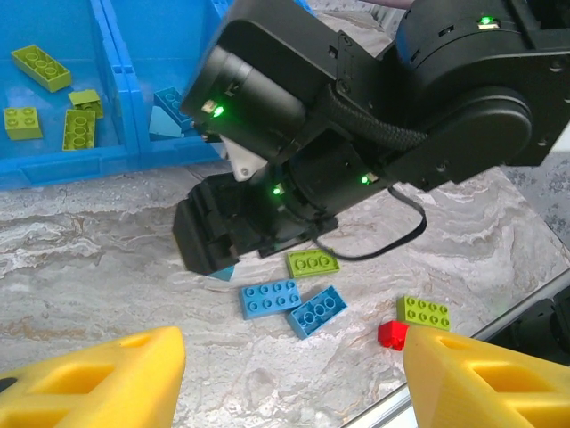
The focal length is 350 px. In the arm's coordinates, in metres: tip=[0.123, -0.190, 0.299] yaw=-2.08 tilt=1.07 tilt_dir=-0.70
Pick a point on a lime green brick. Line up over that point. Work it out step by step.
Lime green brick: pixel (80, 120)
Where the gripper would land: (197, 416)
Error right in the image ≈ -0.186 m
Error up in the image ≈ 0.305 m
Image right, in the arm's axes = (cos(yaw), sin(yaw)) = (cos(-2.08), sin(-2.08)) = (-0.487, -0.873)
Image up, in the arm's axes = (-sin(yaw), cos(yaw)) = (0.873, -0.487)
Move = error right × image right + error up × image up = -0.186 × (-0.487, -0.873) + 0.305 × (0.873, -0.487) = (0.357, 0.014) m
New position = tip + move = (0.123, -0.190) + (0.357, 0.014) = (0.480, -0.176) m
Length of the move = √(0.357² + 0.014²) = 0.357 m
Lined up already (within 0.02 m)? 0.357 ≥ 0.02, so no
